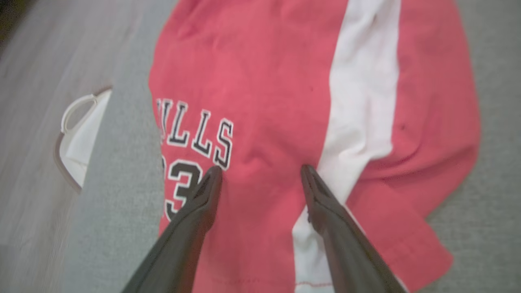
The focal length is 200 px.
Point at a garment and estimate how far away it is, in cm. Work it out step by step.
Position in the image: (320, 84)
Endpoints: (161, 146), (478, 146)
Apparent size = 478 - 161 = 317 px
Physical size: about 16.3 cm
Depth = focal length * physical size / apparent size = 200 * 16.3 / 317 = 10.3 cm
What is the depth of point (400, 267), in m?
0.083
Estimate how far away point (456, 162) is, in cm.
9.4
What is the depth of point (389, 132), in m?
0.099
